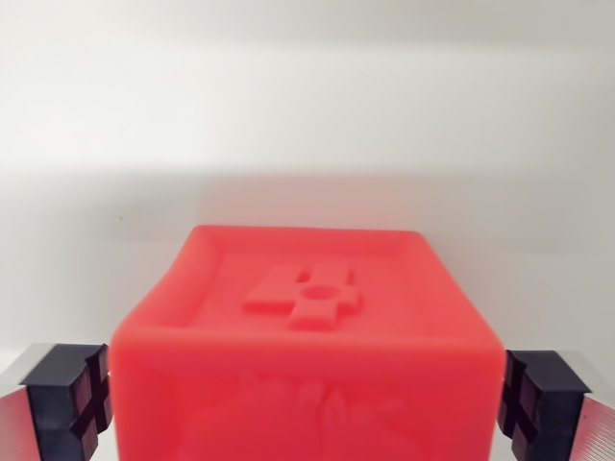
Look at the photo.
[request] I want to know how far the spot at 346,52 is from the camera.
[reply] 10.4 cm
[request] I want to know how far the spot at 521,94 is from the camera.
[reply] 10.6 cm
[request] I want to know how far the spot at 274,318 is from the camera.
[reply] 7.9 cm
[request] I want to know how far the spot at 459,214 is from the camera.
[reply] 11.4 cm
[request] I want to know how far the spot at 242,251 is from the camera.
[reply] 10.6 cm
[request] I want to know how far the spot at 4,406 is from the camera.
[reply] 8.0 cm
